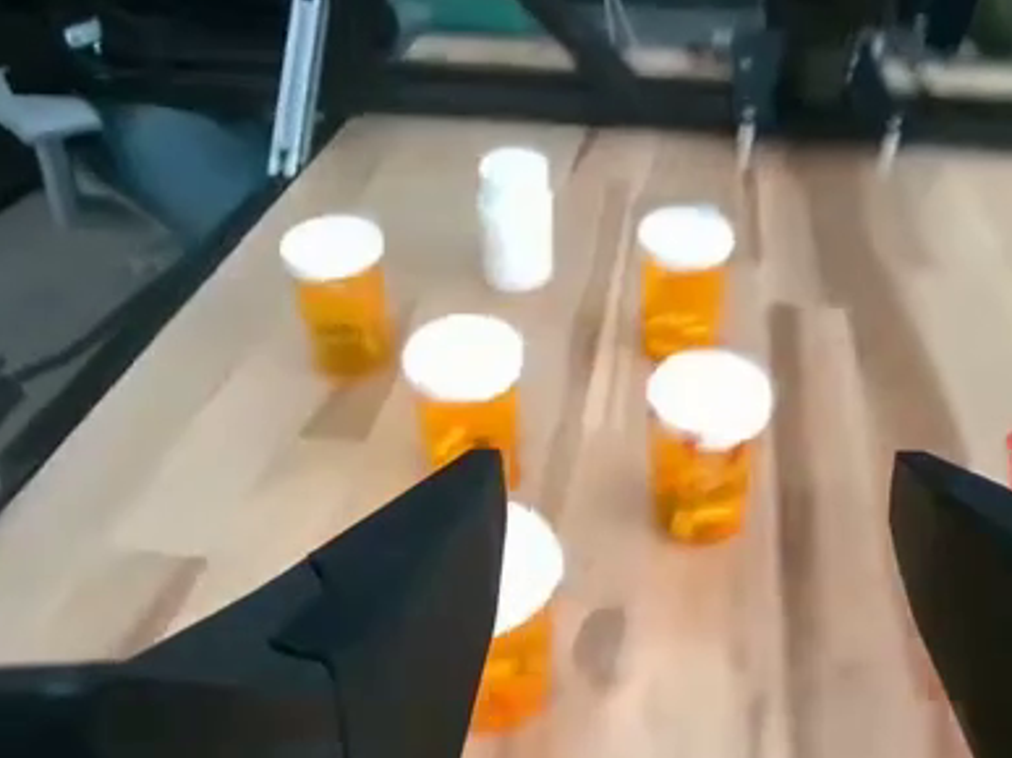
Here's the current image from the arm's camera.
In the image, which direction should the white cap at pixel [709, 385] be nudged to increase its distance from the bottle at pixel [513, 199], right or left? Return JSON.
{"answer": "right"}
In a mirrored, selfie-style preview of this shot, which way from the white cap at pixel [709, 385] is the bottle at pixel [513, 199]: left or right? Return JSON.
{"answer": "right"}
